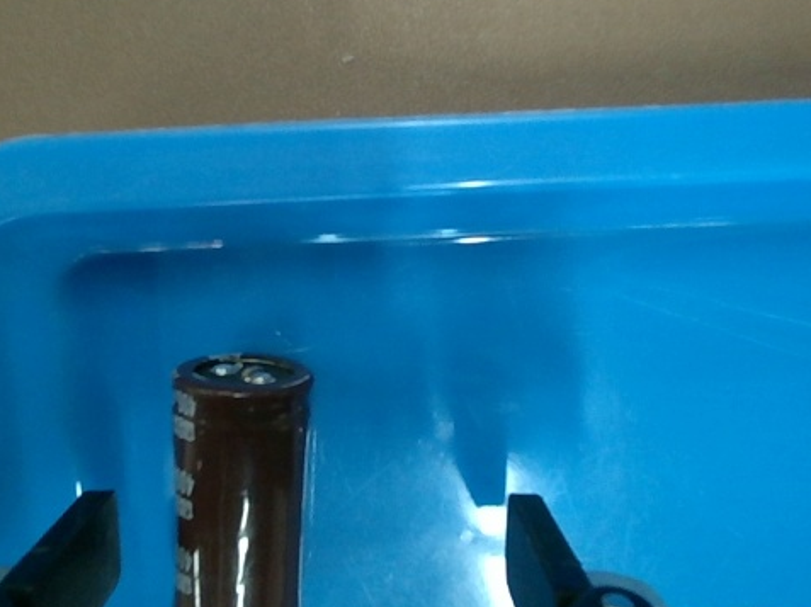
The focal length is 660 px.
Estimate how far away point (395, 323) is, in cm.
15.4
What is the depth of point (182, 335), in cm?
15.5
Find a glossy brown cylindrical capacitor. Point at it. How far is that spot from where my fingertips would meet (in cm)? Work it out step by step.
Where the fingertips would meet: at (312, 530), depth ≈ 16.4 cm
Glossy brown cylindrical capacitor: at (240, 402), depth ≈ 13.0 cm
Ahead = object depth − fingertip depth = 13.0 − 16.4 = -3.4 cm
Right of the fingertips ≈ -1.2 cm
Down from the fingertips ≈ -3.8 cm
Total distance = √(ahead² + right² + down²) = √((-3.4)² + (-1.2)² + (-3.8)²) = 5.2 cm
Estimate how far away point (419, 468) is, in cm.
15.9
